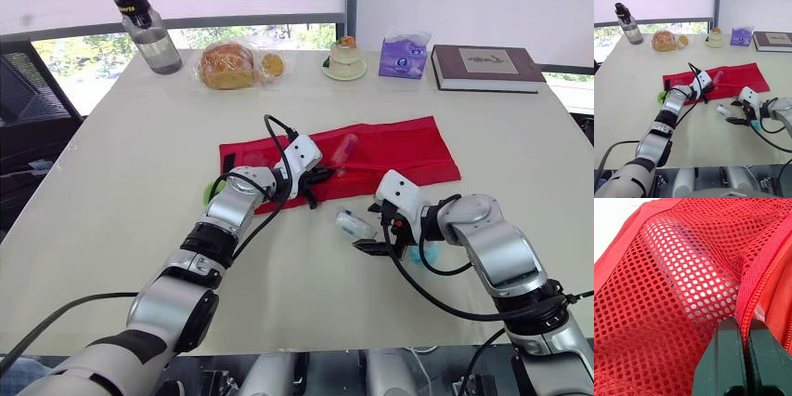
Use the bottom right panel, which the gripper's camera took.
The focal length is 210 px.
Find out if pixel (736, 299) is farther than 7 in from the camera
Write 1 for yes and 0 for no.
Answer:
0
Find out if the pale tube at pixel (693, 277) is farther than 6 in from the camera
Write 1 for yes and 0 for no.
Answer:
0
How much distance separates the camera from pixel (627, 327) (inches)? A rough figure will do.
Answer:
~5 in.
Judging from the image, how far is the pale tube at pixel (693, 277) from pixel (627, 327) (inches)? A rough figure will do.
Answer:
~2 in.
